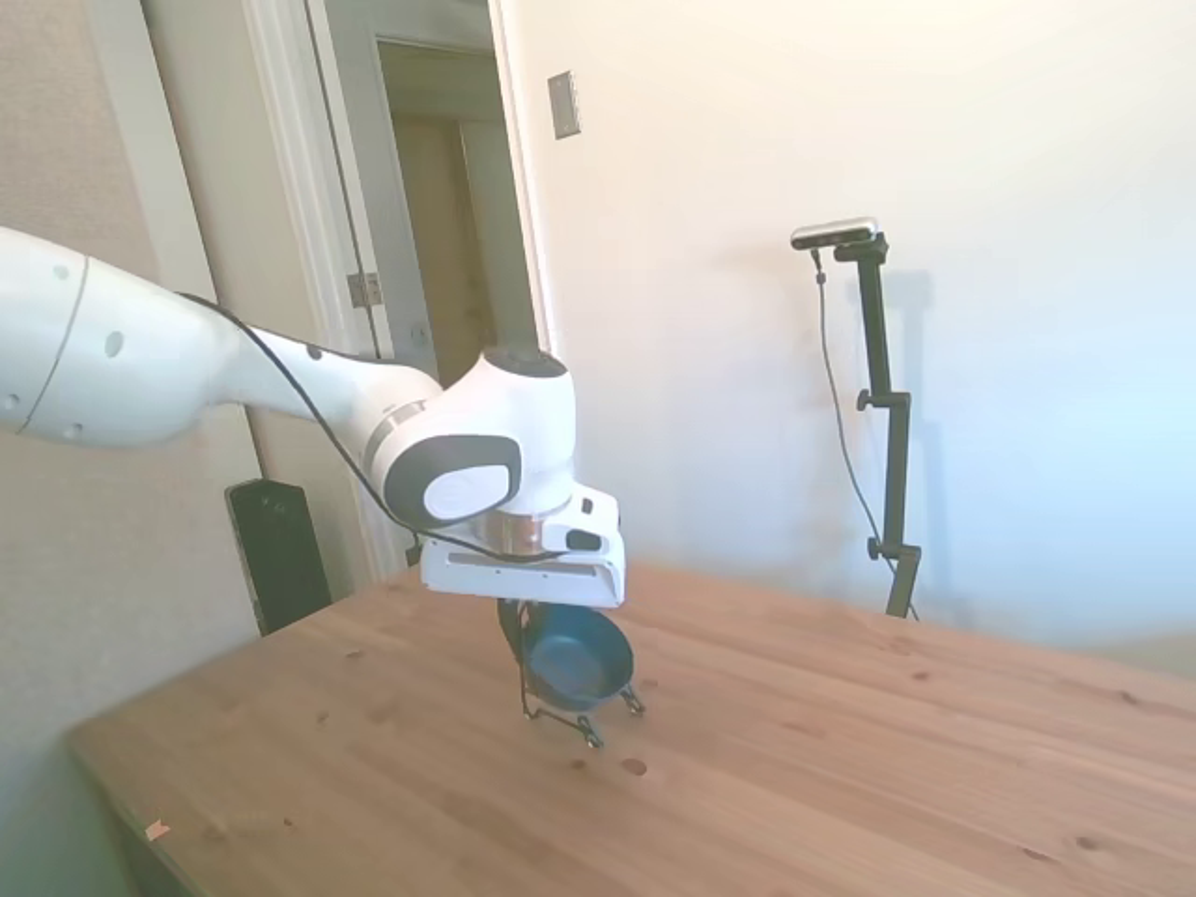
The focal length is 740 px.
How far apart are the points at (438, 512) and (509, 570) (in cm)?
15.2
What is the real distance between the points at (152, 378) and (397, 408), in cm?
19.0
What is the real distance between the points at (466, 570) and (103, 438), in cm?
34.3
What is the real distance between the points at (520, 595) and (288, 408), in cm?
27.3
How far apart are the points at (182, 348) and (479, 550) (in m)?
0.328
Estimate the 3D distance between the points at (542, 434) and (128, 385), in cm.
28.7
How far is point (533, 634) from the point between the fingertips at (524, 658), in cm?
5.0
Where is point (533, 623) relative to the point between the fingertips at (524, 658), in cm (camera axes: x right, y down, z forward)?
1.4, -4.7, -4.2
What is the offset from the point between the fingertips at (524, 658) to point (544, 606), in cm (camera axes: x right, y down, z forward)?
2.6, -6.7, -5.4
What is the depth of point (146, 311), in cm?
42.1
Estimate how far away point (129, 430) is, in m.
0.429
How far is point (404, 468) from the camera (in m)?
0.547
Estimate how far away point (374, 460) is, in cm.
56.6
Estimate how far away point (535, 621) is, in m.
0.740
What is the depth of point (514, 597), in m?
0.717
